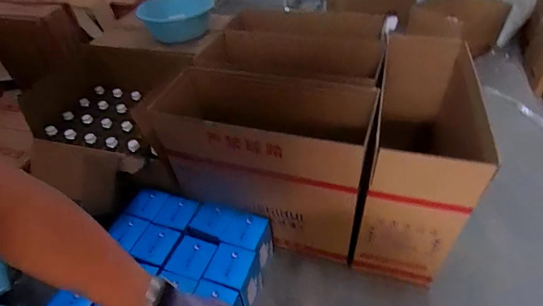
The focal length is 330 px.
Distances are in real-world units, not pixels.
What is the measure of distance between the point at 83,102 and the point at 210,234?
0.983 m

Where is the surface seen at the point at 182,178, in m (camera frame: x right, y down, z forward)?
(-0.352, 0.101, 1.308)

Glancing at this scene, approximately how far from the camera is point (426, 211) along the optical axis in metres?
0.999

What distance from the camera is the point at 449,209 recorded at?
3.154ft

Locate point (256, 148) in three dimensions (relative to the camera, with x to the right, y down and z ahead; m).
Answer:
(-0.048, -0.014, 1.074)

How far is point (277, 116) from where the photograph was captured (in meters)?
1.590

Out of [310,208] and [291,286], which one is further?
[291,286]

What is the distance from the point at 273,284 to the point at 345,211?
49.8 centimetres

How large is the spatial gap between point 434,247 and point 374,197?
0.946 ft

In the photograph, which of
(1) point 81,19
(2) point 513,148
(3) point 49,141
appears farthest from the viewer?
(1) point 81,19

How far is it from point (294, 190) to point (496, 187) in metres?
1.424

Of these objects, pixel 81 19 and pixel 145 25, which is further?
pixel 81 19

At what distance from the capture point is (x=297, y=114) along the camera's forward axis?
5.116ft

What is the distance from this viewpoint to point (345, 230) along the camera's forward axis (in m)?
1.184

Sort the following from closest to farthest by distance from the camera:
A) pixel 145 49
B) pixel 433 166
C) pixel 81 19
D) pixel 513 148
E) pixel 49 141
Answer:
pixel 433 166 → pixel 49 141 → pixel 145 49 → pixel 513 148 → pixel 81 19

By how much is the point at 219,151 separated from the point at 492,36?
224.6 centimetres

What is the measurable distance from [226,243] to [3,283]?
2.598 feet

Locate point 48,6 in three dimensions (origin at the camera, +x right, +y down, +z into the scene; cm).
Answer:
(-140.4, -91.7, 209.0)

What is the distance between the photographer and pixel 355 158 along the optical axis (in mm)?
956

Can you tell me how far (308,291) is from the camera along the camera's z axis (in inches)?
53.26

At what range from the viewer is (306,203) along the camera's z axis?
1.151 metres

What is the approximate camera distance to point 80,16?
2.216 metres

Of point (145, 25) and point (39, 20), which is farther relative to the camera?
point (39, 20)
